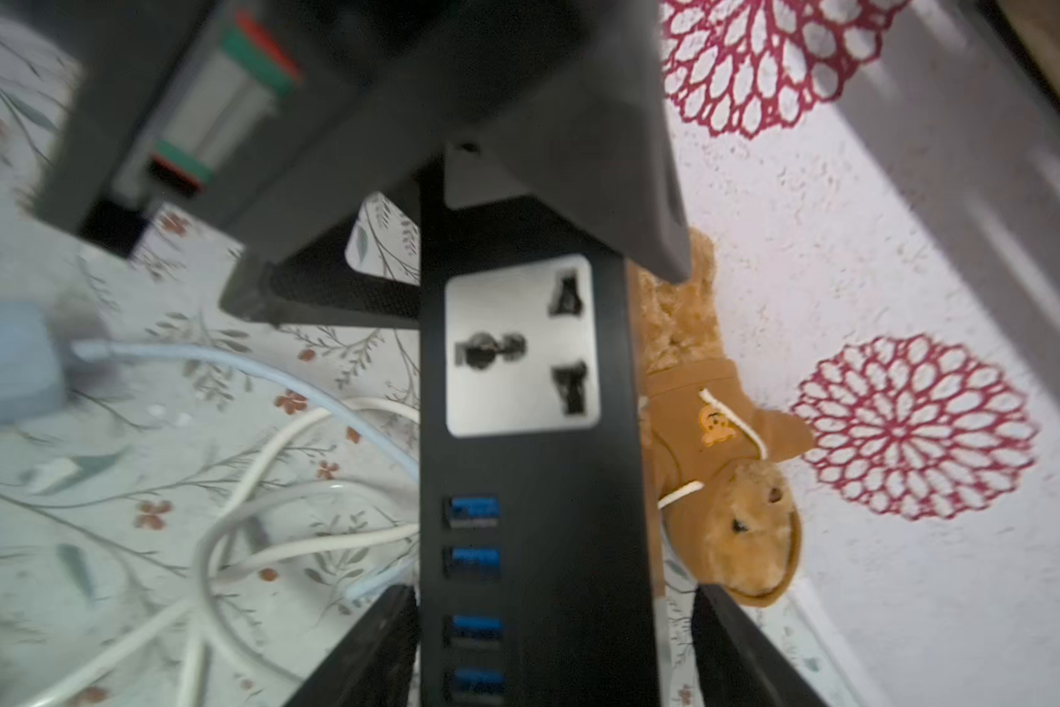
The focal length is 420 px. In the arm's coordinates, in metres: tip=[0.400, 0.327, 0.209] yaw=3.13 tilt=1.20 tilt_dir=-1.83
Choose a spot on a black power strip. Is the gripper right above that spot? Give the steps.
Black power strip: at (530, 459)
Going straight down, the gripper lands at: (557, 611)
Error right in the image ≈ -0.018 m
Error up in the image ≈ 0.023 m
Image right, in the arm's axes = (cos(yaw), sin(yaw)) = (cos(3.13), sin(3.13)) = (-1.000, 0.012)
Image up, in the arm's axes = (-sin(yaw), cos(yaw)) = (-0.012, -1.000)
Move = error right × image right + error up × image up = -0.018 × (-1.000, 0.012) + 0.023 × (-0.012, -1.000) = (0.018, -0.023) m
New position = tip + move = (0.400, 0.327) + (0.018, -0.023) = (0.418, 0.304) m
Distance to move = √(0.018² + (-0.023)²) = 0.029 m
Lined up (within 0.02 m)? 0.029 ≥ 0.02, so no
